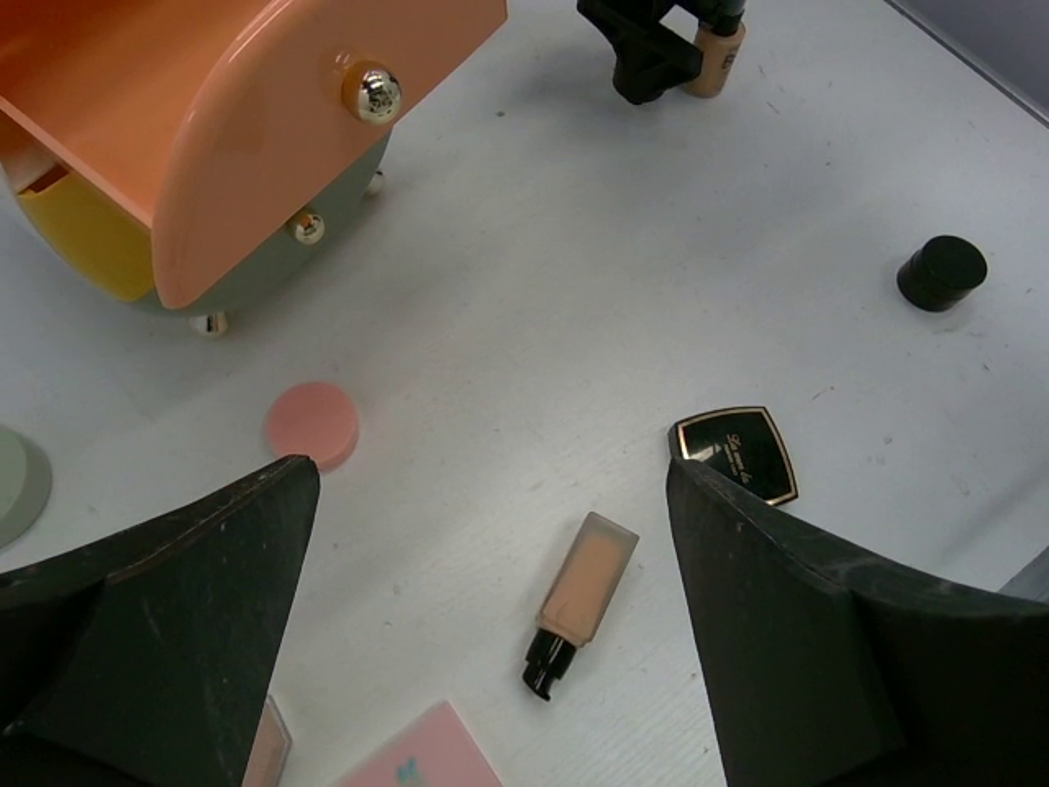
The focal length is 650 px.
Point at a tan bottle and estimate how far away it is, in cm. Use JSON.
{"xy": [602, 548], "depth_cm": 35.7}
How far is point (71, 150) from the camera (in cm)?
26.1
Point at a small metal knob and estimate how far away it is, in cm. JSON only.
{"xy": [369, 89], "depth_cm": 24.4}
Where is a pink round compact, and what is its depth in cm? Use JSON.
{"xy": [312, 422], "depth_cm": 39.5}
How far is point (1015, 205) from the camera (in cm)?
50.4
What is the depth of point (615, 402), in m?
0.425
